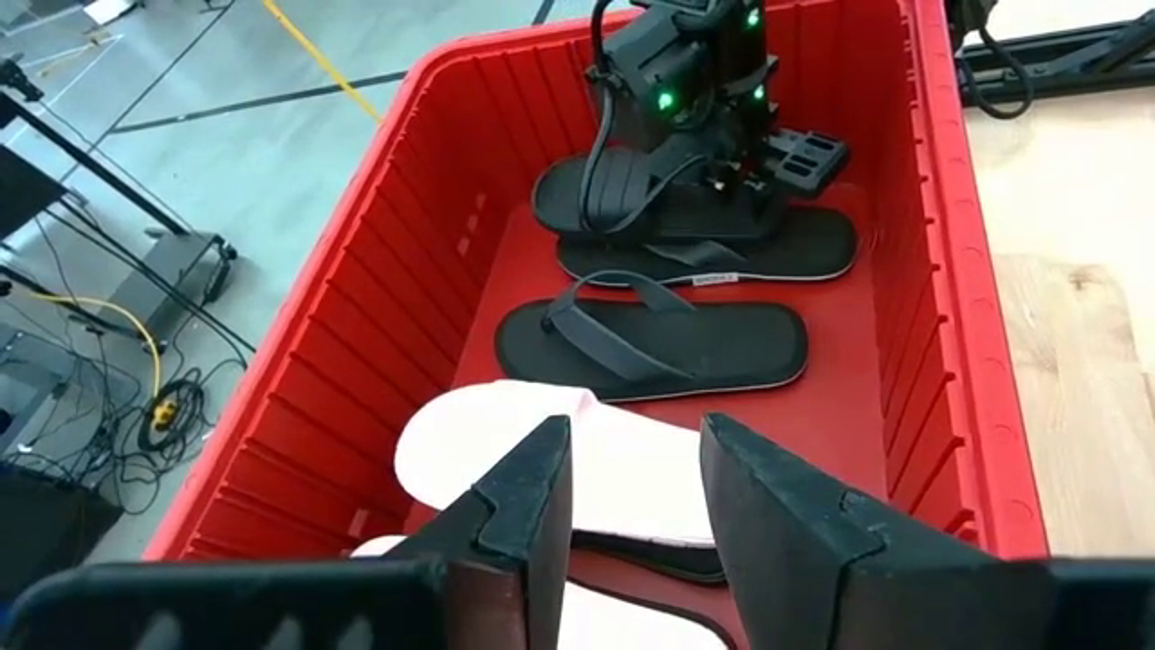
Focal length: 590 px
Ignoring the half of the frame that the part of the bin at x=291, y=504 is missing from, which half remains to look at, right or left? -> left
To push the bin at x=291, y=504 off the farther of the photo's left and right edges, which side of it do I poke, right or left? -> left
